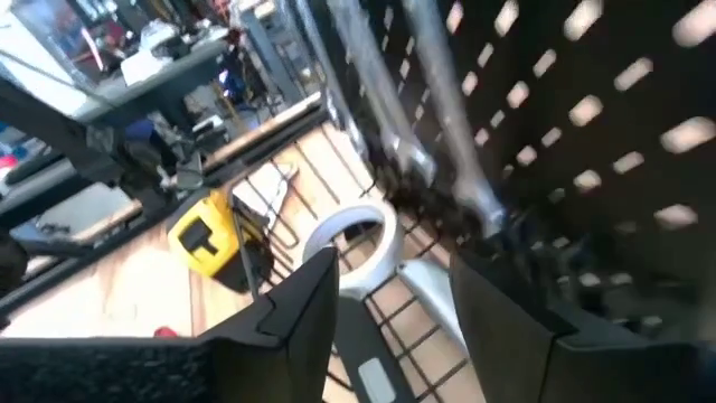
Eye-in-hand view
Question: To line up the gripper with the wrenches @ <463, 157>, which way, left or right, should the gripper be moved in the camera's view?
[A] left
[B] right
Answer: B

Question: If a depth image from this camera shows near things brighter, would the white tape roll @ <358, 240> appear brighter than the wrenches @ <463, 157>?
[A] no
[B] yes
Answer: A

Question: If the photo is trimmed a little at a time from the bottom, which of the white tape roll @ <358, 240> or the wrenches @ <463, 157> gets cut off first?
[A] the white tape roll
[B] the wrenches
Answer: A

